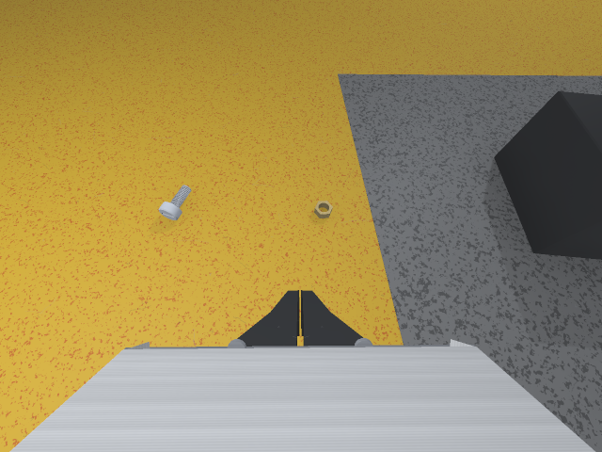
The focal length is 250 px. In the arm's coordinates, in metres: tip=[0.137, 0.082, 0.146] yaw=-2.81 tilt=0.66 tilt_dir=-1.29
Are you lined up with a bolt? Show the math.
Bolt: at (173, 207)
Going straight down, the gripper lands at: (296, 315)
Gap right in the picture ~ -0.094 m
Gap up in the picture ~ 0.076 m
Picture right, in the arm's axes = (cos(yaw), sin(yaw)) = (cos(-2.81), sin(-2.81)) = (-0.946, -0.326)
Picture up, in the arm's axes = (-sin(yaw), cos(yaw)) = (0.326, -0.946)
Move = gap right * picture right + gap up * picture up = -0.094 * (-0.946, -0.326) + 0.076 * (0.326, -0.946) = (0.114, -0.041) m
New position = tip + move = (0.137, 0.082) + (0.114, -0.041) = (0.251, 0.041) m
Length of the move = sqrt(0.114**2 + (-0.041)**2) = 0.121 m
Lined up (within 0.02 m)? 0.121 >= 0.02, so no
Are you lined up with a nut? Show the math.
Nut: at (324, 205)
Going straight down, the gripper lands at: (296, 315)
Gap right in the picture ~ 0.022 m
Gap up in the picture ~ 0.088 m
Picture right, in the arm's axes = (cos(yaw), sin(yaw)) = (cos(-2.81), sin(-2.81)) = (-0.946, -0.326)
Picture up, in the arm's axes = (-sin(yaw), cos(yaw)) = (0.326, -0.946)
Move = gap right * picture right + gap up * picture up = 0.022 * (-0.946, -0.326) + 0.088 * (0.326, -0.946) = (0.008, -0.090) m
New position = tip + move = (0.137, 0.082) + (0.008, -0.090) = (0.145, -0.008) m
Length of the move = sqrt(0.008**2 + (-0.090)**2) = 0.090 m
Lined up (within 0.02 m)? 0.090 >= 0.02, so no
